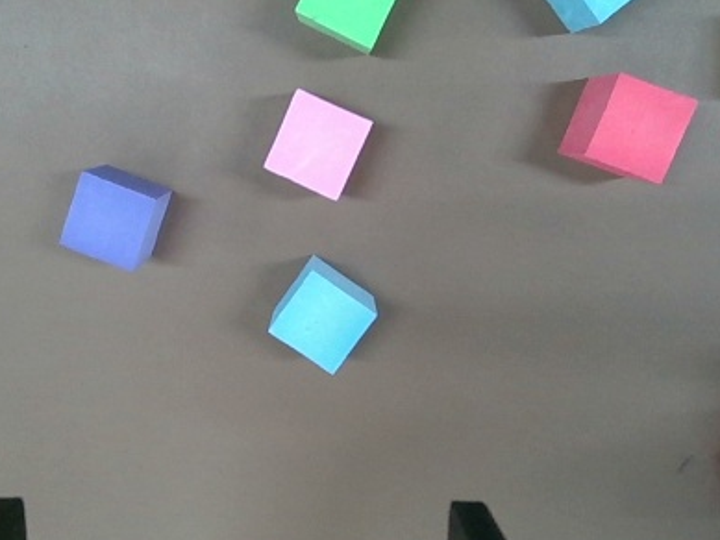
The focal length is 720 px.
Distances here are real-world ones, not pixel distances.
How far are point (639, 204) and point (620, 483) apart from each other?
246mm

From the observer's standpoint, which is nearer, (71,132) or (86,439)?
(71,132)

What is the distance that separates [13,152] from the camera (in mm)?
560

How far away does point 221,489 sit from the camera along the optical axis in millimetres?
635

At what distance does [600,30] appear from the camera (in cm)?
56.8

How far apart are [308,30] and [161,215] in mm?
185

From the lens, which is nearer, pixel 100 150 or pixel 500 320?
pixel 100 150

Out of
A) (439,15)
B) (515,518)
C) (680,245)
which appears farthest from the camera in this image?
(515,518)

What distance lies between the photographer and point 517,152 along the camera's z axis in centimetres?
58.4

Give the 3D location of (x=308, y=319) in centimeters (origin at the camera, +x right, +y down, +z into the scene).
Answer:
(-4.0, 3.7, 54.3)

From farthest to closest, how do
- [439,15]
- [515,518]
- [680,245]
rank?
[515,518]
[680,245]
[439,15]

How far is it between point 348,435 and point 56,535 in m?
0.289

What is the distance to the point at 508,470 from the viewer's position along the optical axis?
25.37 inches

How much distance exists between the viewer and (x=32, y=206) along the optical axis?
570 millimetres

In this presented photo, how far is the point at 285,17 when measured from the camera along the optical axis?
1.808 ft

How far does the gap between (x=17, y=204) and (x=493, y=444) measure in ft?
1.491

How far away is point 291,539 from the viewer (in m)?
0.649

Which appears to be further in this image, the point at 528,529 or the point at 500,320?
the point at 528,529

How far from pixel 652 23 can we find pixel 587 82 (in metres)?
0.063

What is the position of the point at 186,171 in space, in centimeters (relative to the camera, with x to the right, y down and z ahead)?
(-14.2, -8.0, 57.2)

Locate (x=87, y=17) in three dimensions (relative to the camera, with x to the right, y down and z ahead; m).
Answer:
(-0.213, -0.198, 0.541)

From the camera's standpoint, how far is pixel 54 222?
1.884 ft

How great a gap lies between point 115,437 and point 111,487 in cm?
5.0
